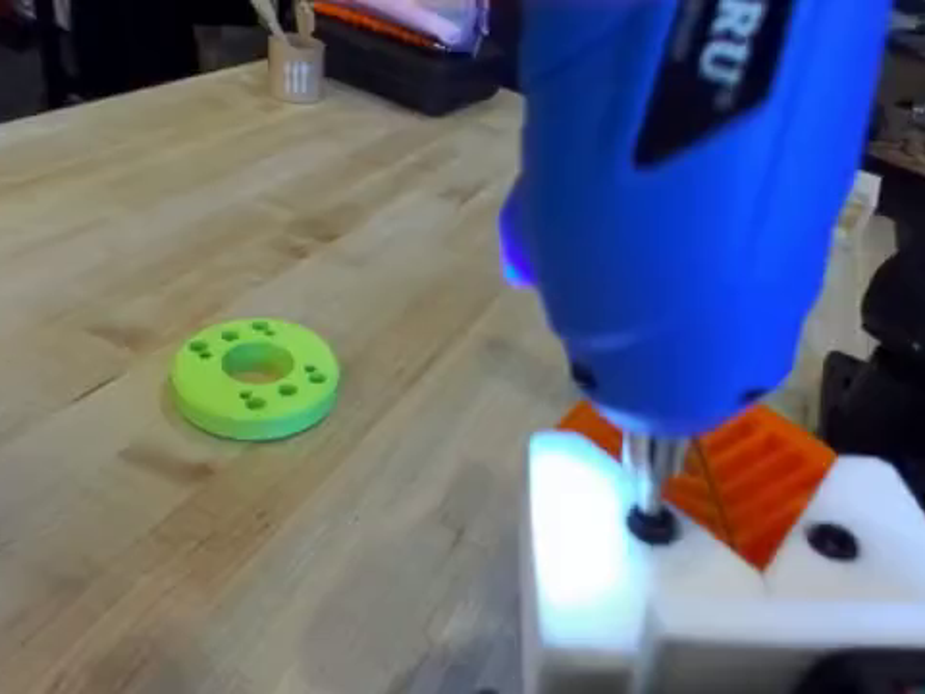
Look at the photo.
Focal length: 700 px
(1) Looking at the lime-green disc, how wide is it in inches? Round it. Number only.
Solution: 3
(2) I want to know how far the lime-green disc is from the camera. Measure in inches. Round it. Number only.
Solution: 16
